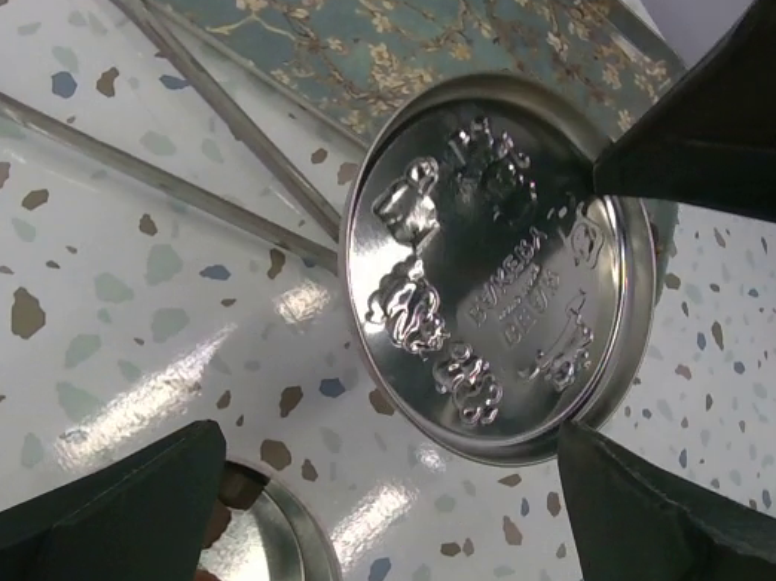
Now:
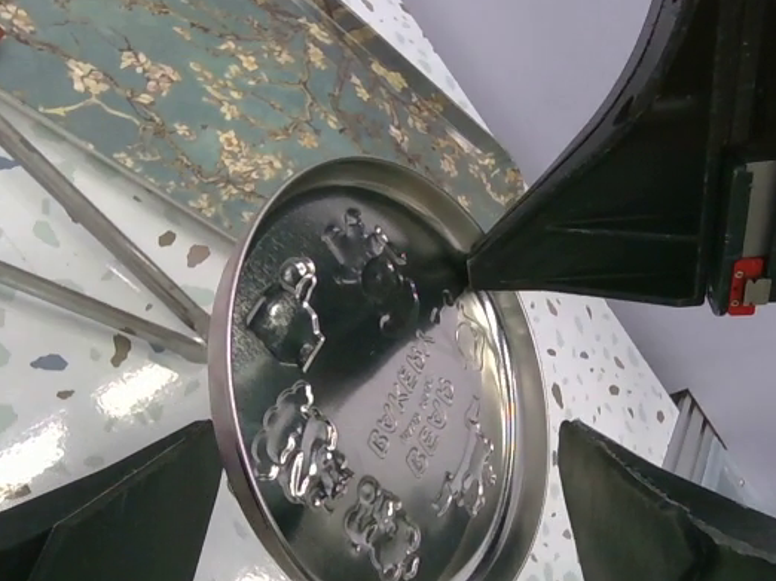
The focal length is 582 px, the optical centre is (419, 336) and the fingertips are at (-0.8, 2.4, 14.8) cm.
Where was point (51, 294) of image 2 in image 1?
[215, 208]
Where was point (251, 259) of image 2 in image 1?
[382, 159]
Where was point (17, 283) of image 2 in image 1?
[188, 197]
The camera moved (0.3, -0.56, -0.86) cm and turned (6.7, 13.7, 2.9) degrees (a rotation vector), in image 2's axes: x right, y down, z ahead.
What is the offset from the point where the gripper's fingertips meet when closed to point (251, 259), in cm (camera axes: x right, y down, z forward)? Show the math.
Same point in image 1: (382, 159)
Lens distortion: small
Without the rotation = (382, 159) rotated by (-6.7, -13.7, -2.9) degrees = (233, 231)
Disparity in y = 231 - 259 = -28 px
Pixels from centre = 231 - 336 = -105 px
Depth = (focal length * move down - pixels from centre * move ahead) / disparity = (582 * (-0.56) - (-105) * (-0.86)) / (-28) = (-325.92 - 90.3) / (-28) = -416.22 / (-28) = 14.9 cm
Right of the camera = (x - centre x) * depth / focal length = (251 - 419) * 14.9 / 582 = -4.3 cm
Down from the camera = (y - centre y) * depth / focal length = (259 - 336) * 14.9 / 582 = -2.0 cm
Offset = (right, down, depth) - fingertips = (-4.3, -2.0, 14.9) - (-0.8, 2.4, 14.8) = (-3.5, -4.4, 0.1) cm
If I closed now, would that point be between the fingertips? no
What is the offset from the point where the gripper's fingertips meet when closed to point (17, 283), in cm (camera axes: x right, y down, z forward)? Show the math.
Same point in image 1: (188, 197)
Lens distortion: small
Without the rotation = (188, 197) rotated by (-6.7, -13.7, -2.9) degrees = (7, 270)
Disparity in y = 270 - 283 = -13 px
Pixels from centre = 270 - 336 = -66 px
Depth = (focal length * move down - pixels from centre * move ahead) / disparity = (582 * (-0.56) - (-66) * (-0.86)) / (-13) = (-325.92 - 56.76) / (-13) = -382.68 / (-13) = 29.4 cm
Right of the camera ~ -20.6 cm
Down from the camera ~ -2.7 cm
Offset = (right, down, depth) - fingertips = (-20.6, -2.7, 29.4) - (-0.8, 2.4, 14.8) = (-19.8, -5.1, 14.6) cm
If I closed now, would that point be between the fingertips? no
